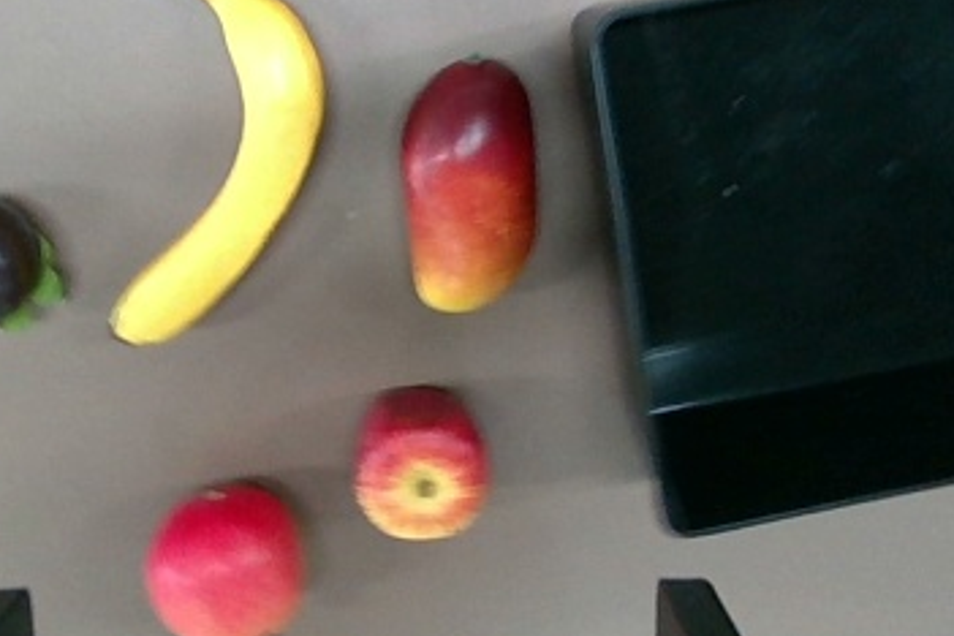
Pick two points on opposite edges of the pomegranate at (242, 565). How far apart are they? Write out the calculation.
True size ≈ 7.9 cm
Edge pixels: (145, 565), (305, 565)
Apparent size = 305 − 145 = 160 px
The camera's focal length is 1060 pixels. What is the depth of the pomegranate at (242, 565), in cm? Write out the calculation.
Distance = focal length × true size ÷ apparent size = 1060 × 7.9 ÷ 160 = 52.3 cm
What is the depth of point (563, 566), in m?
0.590
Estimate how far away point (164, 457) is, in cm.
56.0
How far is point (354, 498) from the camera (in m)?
0.572
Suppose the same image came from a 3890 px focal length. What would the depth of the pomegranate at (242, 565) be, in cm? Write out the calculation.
Distance = focal length × true size ÷ apparent size = 3890 × 7.9 ÷ 160 = 192.1 cm
